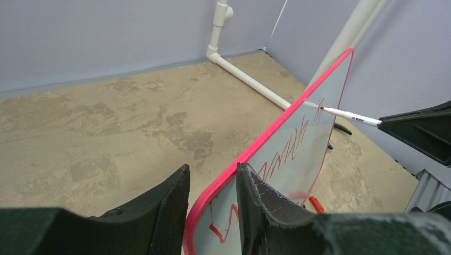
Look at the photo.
The horizontal offset in the image from the tool tip to the white marker is 19.6 centimetres right.
The white marker lies at roughly 30.0 centimetres from the camera.
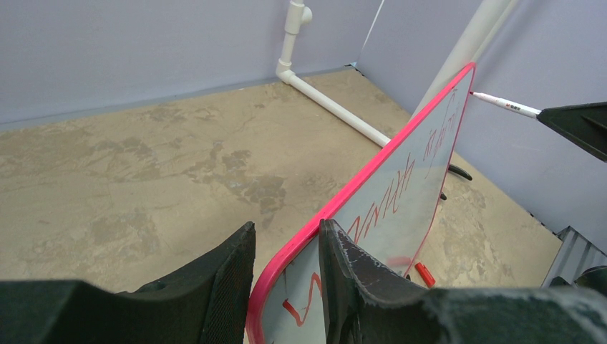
The horizontal offset in the image from the tool tip to the whiteboard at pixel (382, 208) is 6.7 centimetres right.
The whiteboard lies at roughly 24.2 centimetres from the camera.
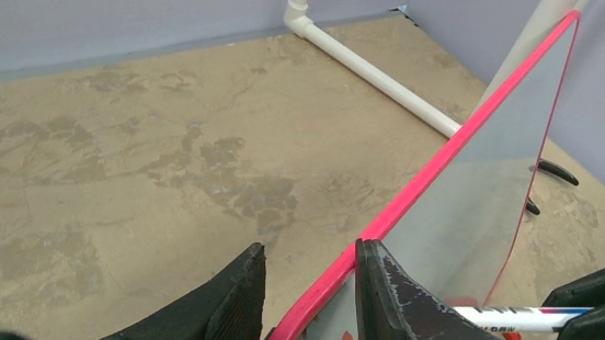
The horizontal offset in the image from the tool tip to the white marker is 7.0 centimetres right.
The white marker lies at roughly 18.8 centimetres from the camera.
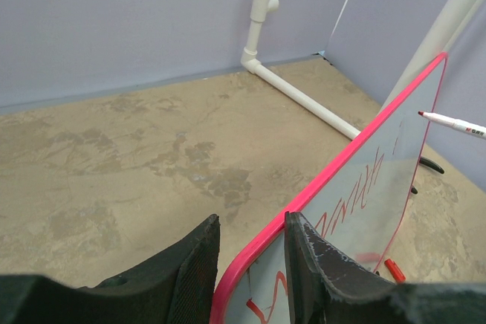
The horizontal offset in the image from the tool tip to the white marker is 17.7 centimetres right.
The white marker lies at roughly 28.3 centimetres from the camera.
